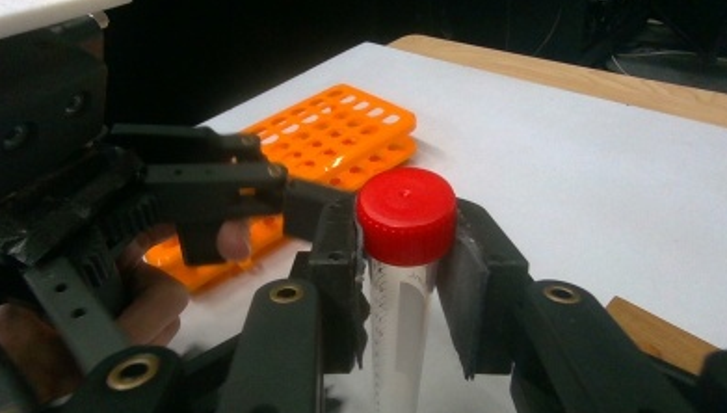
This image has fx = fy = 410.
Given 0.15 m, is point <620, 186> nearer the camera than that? no
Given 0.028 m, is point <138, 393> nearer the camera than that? no
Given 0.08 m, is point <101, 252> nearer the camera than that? no
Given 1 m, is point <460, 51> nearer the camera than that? yes
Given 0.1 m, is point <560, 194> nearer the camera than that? no
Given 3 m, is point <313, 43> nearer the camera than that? yes
